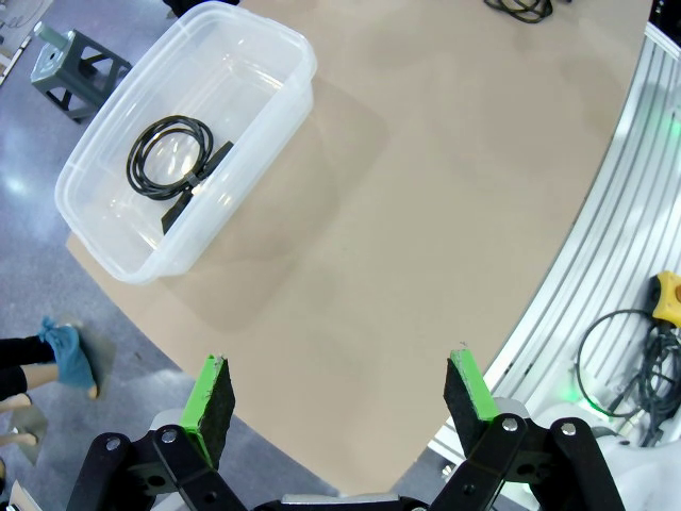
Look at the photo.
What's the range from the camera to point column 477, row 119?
0.450 m.
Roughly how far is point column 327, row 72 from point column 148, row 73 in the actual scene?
0.241 m.
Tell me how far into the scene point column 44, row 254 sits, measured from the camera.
1.558 m.
